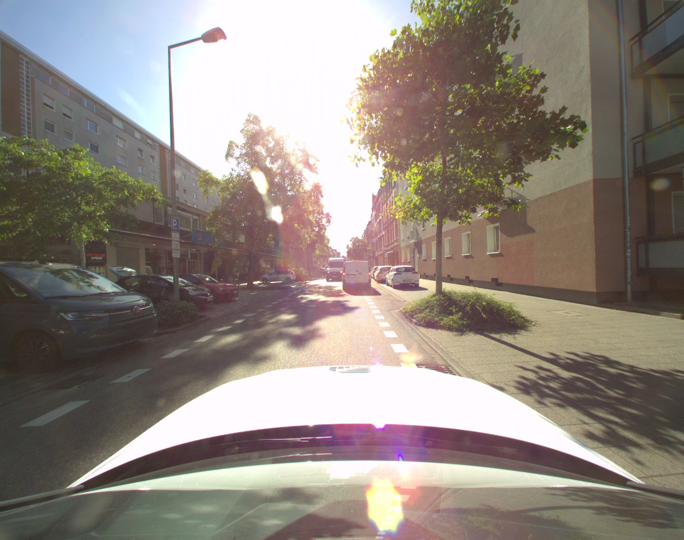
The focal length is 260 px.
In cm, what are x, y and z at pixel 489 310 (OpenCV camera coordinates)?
(347, 102, 623)

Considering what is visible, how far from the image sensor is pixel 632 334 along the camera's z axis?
486 cm

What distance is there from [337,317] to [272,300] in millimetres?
6140

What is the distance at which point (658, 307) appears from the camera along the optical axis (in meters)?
6.70

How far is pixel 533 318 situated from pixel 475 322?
1.82 metres

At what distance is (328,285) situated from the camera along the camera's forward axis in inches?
856

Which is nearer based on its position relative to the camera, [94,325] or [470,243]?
[94,325]

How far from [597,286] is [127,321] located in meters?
11.8

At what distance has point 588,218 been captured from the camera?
25.0 feet

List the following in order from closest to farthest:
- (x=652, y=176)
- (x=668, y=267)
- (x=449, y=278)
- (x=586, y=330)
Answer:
1. (x=586, y=330)
2. (x=668, y=267)
3. (x=652, y=176)
4. (x=449, y=278)

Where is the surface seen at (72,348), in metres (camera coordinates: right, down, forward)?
(-4.56, 1.31, 4.25)

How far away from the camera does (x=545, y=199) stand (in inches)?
362

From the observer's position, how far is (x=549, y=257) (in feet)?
29.9

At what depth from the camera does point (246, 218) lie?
1749cm

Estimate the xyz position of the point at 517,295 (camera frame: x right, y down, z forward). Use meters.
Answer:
(7.07, 1.09, 10.61)

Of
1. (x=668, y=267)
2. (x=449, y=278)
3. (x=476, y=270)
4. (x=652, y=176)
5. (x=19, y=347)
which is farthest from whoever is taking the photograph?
(x=449, y=278)

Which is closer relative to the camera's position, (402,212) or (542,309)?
(402,212)

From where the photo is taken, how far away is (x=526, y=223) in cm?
1022

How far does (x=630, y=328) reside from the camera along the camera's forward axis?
5.21m

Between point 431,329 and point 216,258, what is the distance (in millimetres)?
26483

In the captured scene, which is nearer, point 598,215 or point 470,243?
point 598,215

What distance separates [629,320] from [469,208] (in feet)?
14.7

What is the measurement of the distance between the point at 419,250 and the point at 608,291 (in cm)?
1776
